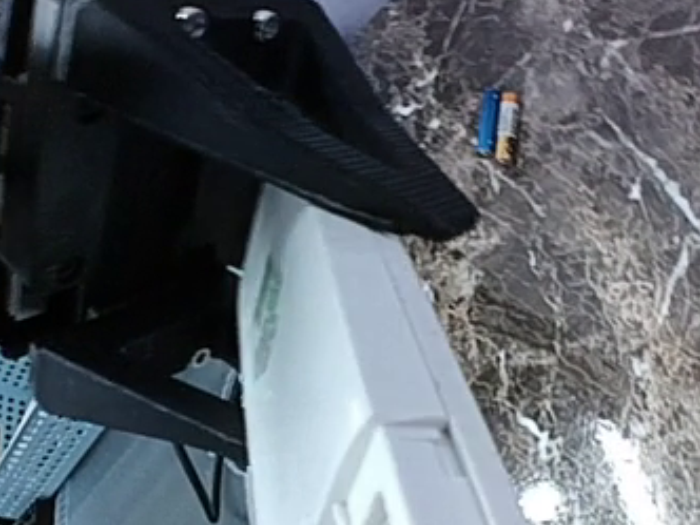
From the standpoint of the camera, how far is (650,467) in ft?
0.830

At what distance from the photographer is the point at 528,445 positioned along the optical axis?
302 mm

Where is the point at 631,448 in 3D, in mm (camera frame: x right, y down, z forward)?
(111, 72, 263)

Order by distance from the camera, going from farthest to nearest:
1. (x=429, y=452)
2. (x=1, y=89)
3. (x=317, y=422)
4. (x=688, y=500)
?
(x=688, y=500) → (x=1, y=89) → (x=317, y=422) → (x=429, y=452)

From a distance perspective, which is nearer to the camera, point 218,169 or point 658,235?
point 218,169

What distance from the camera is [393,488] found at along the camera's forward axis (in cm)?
7.4

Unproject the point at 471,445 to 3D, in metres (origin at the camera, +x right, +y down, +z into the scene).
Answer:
(0.014, 0.020, 0.078)

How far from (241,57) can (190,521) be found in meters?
0.424

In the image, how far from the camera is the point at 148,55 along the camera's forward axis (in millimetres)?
119

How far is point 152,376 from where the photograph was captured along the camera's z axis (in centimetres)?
16.3

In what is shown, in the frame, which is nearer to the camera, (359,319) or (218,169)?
(359,319)

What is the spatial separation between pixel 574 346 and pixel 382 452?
24.4cm

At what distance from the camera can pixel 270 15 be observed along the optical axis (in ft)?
0.471

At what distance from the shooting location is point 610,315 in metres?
0.294

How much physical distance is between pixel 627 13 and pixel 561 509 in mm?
249

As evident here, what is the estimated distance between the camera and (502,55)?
0.413 m

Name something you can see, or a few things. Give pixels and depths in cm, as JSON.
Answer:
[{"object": "remote control", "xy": [386, 490], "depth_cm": 7.6}]

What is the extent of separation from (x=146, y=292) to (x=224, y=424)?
4.7cm
